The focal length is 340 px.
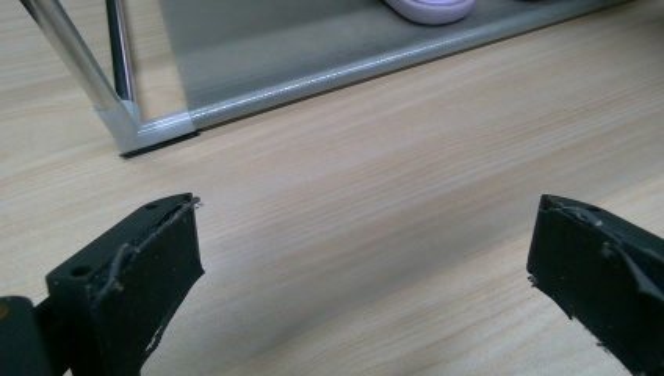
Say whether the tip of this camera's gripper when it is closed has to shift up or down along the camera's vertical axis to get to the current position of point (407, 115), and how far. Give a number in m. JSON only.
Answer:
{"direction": "up", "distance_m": 0.044}

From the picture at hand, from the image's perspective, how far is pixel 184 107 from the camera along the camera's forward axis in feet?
0.584

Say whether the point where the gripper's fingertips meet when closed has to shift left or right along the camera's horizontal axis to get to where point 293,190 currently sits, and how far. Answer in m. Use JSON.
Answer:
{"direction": "left", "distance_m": 0.027}

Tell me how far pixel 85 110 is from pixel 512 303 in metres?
0.221

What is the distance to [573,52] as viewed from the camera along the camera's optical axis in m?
0.204

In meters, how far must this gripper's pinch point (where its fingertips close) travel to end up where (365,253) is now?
0.029

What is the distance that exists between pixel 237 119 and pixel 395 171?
8.4 cm

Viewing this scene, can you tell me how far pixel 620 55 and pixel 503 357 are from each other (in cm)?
20.0

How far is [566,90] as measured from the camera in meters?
0.186

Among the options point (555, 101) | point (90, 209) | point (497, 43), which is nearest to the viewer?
point (90, 209)

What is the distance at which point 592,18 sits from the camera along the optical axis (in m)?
0.225

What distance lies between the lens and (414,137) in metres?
0.167

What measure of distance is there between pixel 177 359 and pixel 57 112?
0.150 m

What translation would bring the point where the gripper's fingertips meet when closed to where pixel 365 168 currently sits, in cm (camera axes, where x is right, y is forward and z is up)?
(0.5, 4.4, 1.5)

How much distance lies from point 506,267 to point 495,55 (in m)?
0.135

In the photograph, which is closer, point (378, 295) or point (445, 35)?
point (378, 295)

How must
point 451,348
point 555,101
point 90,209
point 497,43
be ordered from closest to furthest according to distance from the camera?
point 451,348 → point 90,209 → point 555,101 → point 497,43

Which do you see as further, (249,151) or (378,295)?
(249,151)

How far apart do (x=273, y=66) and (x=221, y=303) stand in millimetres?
130

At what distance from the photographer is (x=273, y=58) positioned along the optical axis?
0.196m

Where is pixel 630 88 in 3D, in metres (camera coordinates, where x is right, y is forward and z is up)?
(0.166, 0.186, 0.055)

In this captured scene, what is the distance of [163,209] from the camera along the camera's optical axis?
0.079 m

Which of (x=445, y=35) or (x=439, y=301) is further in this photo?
(x=445, y=35)

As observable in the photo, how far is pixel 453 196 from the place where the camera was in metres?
0.148

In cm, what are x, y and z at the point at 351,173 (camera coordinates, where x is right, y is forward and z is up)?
(1.0, 15.5, 0.6)

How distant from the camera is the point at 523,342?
0.381ft

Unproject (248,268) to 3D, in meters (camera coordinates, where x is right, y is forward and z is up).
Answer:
(-0.032, 0.131, -0.031)
